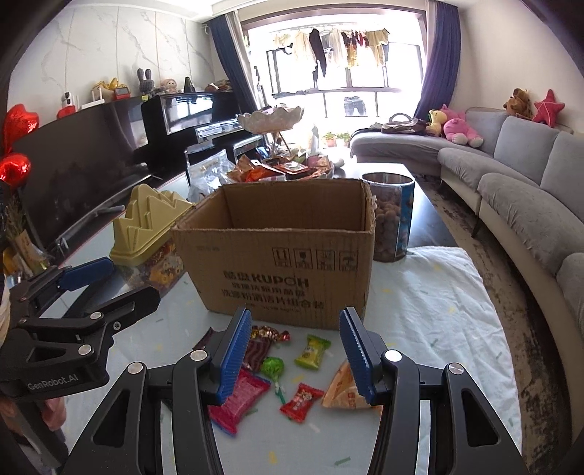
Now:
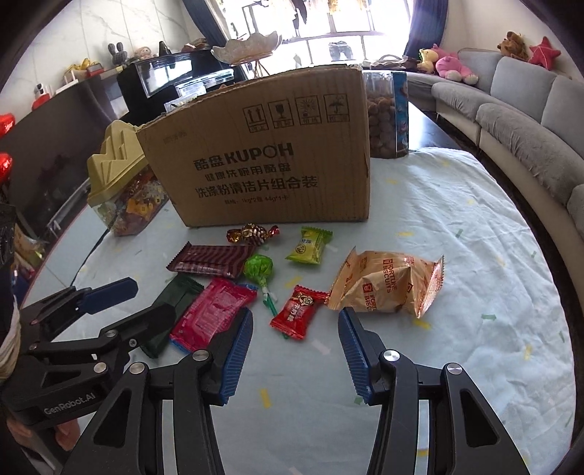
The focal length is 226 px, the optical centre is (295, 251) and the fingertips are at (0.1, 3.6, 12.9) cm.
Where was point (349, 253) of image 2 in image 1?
[342, 363]
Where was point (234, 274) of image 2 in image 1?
[252, 368]
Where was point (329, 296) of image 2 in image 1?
[324, 397]
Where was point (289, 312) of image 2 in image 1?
[294, 404]
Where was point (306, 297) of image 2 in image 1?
[307, 393]
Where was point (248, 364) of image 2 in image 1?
[261, 434]
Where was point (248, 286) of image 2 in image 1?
[263, 379]
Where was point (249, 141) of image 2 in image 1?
[274, 271]
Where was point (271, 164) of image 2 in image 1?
[290, 289]
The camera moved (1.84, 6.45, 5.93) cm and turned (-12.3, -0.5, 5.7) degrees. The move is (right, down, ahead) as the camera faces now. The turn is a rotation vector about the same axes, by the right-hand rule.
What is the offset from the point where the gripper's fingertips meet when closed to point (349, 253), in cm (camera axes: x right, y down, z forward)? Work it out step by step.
In image 1: (342, 363)
Lens distortion: too large to triangulate
Depth ≈ 17.9 cm
Right of the camera = (x - centre x) * depth / focal length = (349 - 295) * 17.9 / 226 = 4.3 cm
Down from the camera = (y - centre y) * depth / focal length = (253 - 251) * 17.9 / 226 = 0.2 cm
Offset = (right, down, depth) - fingertips = (4.3, 0.2, 17.9) - (0.1, 3.6, 12.9) = (4.2, -3.4, 5.0) cm
Would closing now pinch that exact spot? no
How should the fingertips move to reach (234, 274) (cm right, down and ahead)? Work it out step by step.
In image 1: (252, 368)
Lens distortion: too large to triangulate
Depth ≈ 19.4 cm
Right of the camera ≈ -5.4 cm
Down from the camera ≈ 2.0 cm
Offset = (right, down, depth) - fingertips = (-5.4, 2.0, 19.4) - (0.1, 3.6, 12.9) = (-5.5, -1.6, 6.5) cm
Would closing now pinch that exact spot? no
